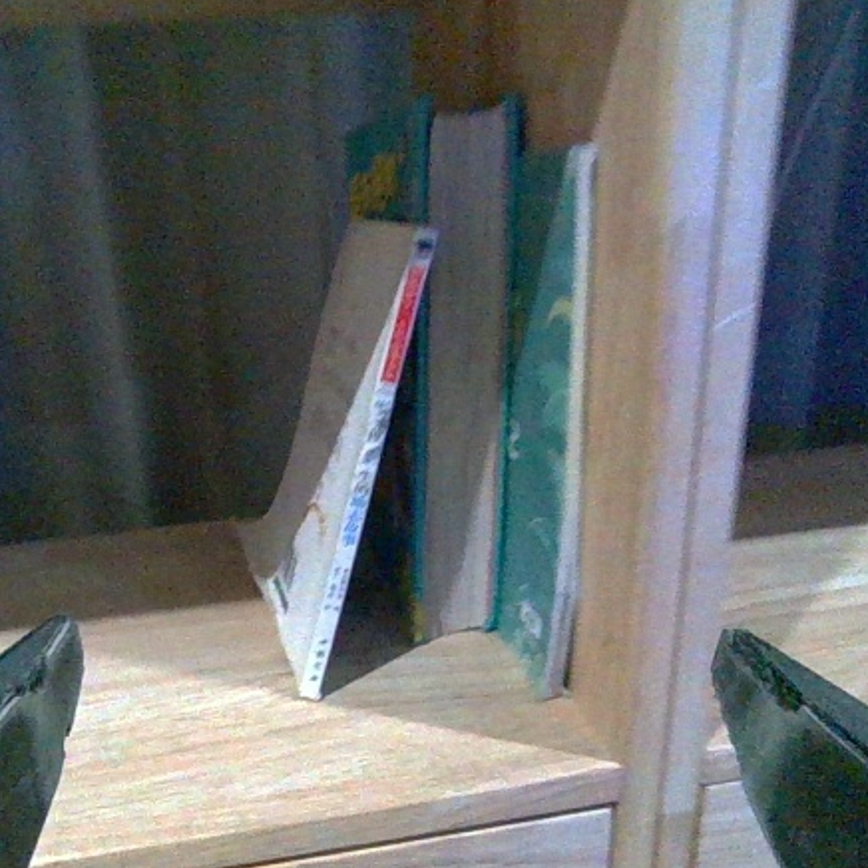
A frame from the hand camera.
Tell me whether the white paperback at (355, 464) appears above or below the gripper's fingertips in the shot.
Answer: above
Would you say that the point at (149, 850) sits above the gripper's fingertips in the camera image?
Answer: no
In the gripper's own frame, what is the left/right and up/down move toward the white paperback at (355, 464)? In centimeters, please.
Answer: 1 centimeter to the right; 11 centimeters down
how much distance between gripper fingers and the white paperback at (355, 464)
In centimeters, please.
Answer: ~27 centimeters
